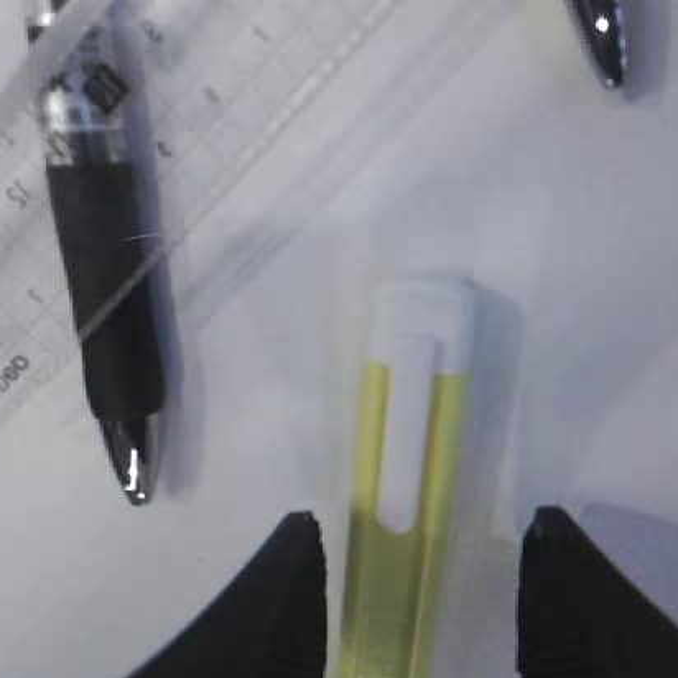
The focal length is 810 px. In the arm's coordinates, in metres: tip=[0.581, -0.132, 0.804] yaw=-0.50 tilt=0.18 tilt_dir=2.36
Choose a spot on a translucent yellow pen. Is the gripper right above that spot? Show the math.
Translucent yellow pen: pixel (395, 576)
Going straight down, the gripper lands at: (416, 532)
Offset right in the image ~ -0.002 m
Offset up in the image ~ -0.008 m
Image right, in the arm's axes = (cos(yaw), sin(yaw)) = (cos(-0.50), sin(-0.50)) = (0.878, -0.479)
Image up, in the arm's axes = (-sin(yaw), cos(yaw)) = (0.479, 0.878)
Move = offset right * image right + offset up * image up = -0.002 * (0.878, -0.479) + (-0.008) * (0.479, 0.878) = (-0.006, -0.006) m
Goal = tip + move = (0.581, -0.132) + (-0.006, -0.006) = (0.575, -0.138) m
Distance to move = sqrt((-0.006)**2 + (-0.006)**2) = 0.008 m
Lined up (within 0.02 m)? 0.008 < 0.02, so yes
